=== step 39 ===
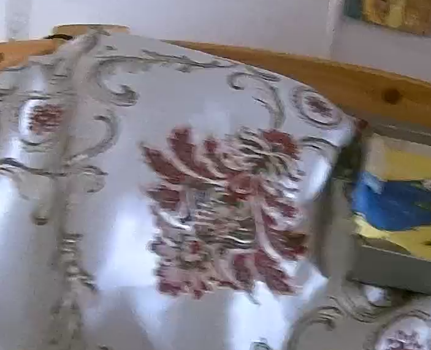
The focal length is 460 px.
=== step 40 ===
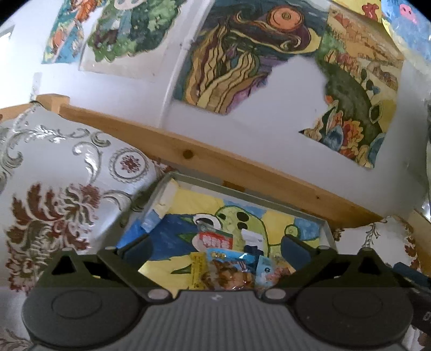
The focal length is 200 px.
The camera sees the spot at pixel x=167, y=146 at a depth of 38.3 cm.
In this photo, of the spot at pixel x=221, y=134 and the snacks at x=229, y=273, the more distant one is the spot at pixel x=221, y=134.
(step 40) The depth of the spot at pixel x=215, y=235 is 29.4 cm.
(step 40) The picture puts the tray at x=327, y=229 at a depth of 37.6 cm.
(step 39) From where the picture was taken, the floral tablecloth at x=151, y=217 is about 31.9 cm away.
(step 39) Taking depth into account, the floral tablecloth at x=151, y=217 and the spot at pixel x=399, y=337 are 19.7 cm apart.
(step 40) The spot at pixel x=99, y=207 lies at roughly 24.9 cm from the camera.
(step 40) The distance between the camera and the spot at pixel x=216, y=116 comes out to 41.8 cm.
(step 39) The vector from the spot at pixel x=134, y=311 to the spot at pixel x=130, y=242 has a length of 5.2 cm.
